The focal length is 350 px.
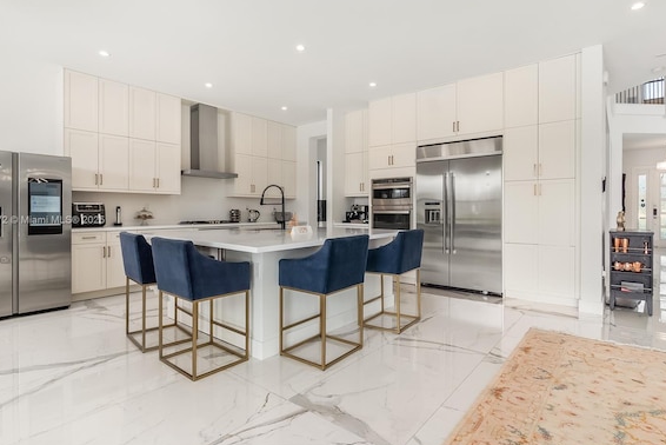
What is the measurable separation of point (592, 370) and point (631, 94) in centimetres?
831

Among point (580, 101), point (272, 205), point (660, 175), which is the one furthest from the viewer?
point (660, 175)

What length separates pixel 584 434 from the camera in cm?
164

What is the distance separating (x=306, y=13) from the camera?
9.58 feet

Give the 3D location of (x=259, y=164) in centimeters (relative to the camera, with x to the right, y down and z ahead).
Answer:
(-129, -103, 612)

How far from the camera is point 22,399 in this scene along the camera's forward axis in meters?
1.94

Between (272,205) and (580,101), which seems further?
(272,205)

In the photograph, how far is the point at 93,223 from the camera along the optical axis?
421cm

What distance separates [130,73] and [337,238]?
141 inches

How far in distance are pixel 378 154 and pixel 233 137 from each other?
2424mm

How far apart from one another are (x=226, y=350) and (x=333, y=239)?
1205mm

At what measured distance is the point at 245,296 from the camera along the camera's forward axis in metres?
2.53

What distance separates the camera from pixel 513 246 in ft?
13.5

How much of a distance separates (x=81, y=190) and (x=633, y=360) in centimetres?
549

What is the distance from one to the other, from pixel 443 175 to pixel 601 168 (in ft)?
5.36

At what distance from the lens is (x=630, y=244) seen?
142 inches

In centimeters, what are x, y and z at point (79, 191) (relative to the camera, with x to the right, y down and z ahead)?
(-311, -38, 426)

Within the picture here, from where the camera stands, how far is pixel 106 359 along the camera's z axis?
2463mm

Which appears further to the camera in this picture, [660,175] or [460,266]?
[660,175]

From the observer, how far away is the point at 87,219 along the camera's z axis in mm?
4170

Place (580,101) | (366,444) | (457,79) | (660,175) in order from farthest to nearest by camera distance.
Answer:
(660,175)
(457,79)
(580,101)
(366,444)

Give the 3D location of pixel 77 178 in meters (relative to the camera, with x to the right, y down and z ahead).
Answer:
(-3.02, -0.52, 4.09)

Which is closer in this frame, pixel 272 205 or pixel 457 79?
pixel 457 79
